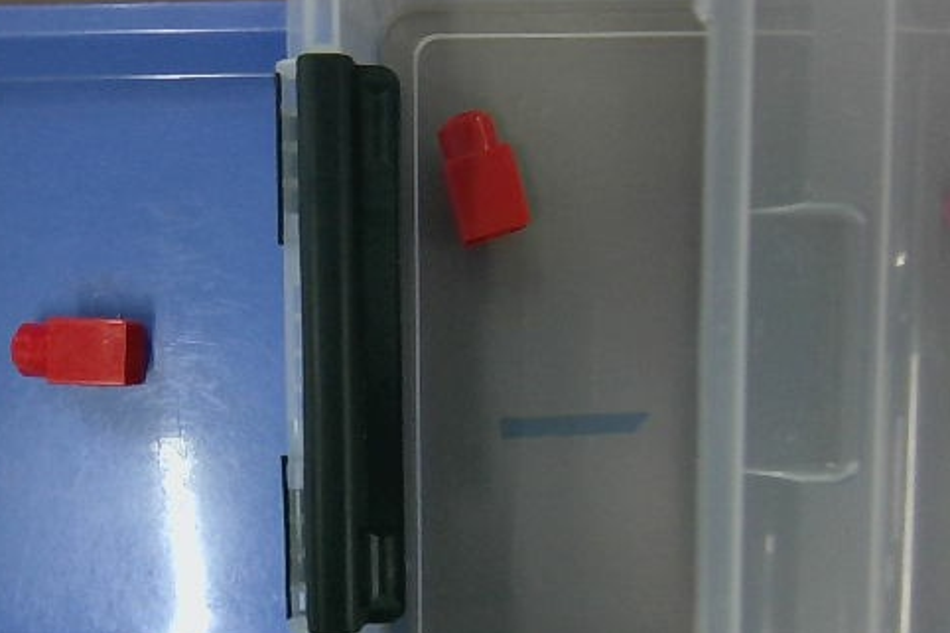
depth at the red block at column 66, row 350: 429 mm
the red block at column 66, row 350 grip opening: 31 mm
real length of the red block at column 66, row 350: 63 mm
